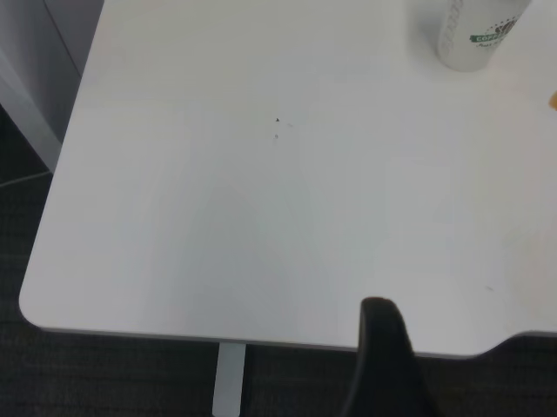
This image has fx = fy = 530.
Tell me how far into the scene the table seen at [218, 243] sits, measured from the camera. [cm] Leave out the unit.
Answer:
50.7
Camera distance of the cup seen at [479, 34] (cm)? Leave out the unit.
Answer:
54.6
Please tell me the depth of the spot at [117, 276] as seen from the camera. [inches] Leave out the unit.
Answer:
19.4
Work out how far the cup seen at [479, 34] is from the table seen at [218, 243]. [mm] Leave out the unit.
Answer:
338
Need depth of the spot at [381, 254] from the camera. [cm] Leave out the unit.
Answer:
50.3
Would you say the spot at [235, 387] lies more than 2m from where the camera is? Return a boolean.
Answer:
false
